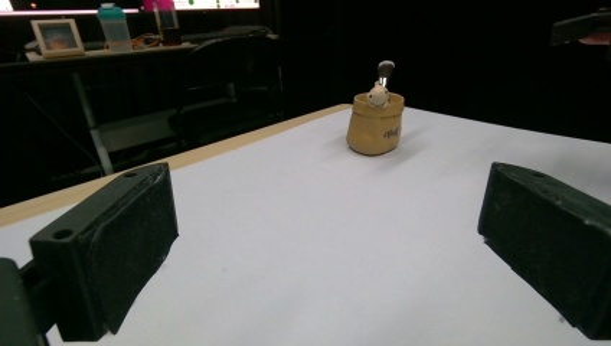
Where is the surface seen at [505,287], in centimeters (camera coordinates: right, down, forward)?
(15.9, 9.1, 24.7)

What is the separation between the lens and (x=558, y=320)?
0.723 feet

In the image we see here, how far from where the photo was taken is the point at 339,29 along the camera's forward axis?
1.529 metres

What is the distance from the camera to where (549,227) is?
0.249 ft

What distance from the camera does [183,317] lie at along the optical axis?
0.232 metres

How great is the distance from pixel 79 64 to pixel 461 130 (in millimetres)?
1050

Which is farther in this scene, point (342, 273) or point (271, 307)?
point (342, 273)

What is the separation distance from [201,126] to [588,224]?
1.368 meters

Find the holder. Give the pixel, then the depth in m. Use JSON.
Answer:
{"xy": [373, 124], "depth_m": 0.451}

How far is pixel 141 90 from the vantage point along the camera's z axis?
5.932 ft

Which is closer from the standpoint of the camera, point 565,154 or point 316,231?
point 316,231

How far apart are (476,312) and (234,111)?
4.572ft

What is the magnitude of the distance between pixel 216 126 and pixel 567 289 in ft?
4.362

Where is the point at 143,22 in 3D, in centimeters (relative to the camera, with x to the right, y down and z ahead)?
(-80.5, -74.9, 154.0)

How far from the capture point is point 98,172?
181.2cm

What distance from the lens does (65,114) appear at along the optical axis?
1627 millimetres

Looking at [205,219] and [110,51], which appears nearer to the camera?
[205,219]

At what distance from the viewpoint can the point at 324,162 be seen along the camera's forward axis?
1.523 ft
